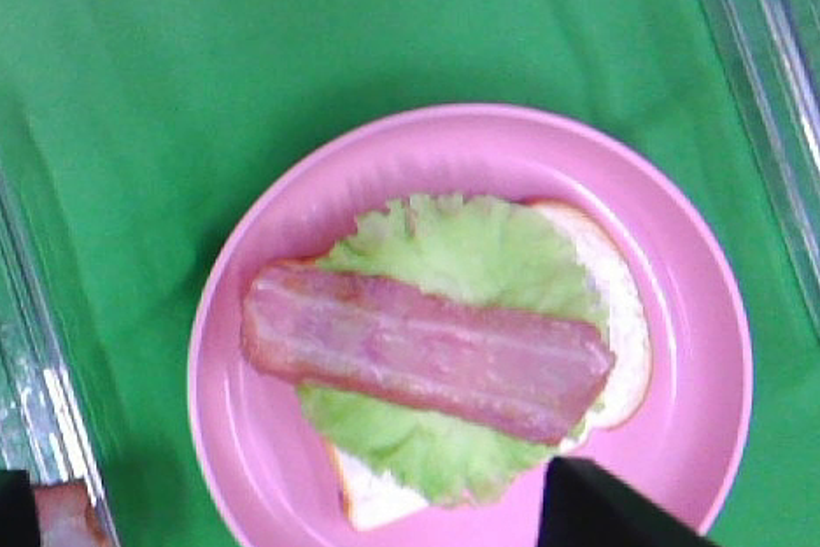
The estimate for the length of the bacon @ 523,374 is 0.133 m.
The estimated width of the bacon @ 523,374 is 0.041 m.
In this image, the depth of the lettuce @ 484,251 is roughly 0.321 m.
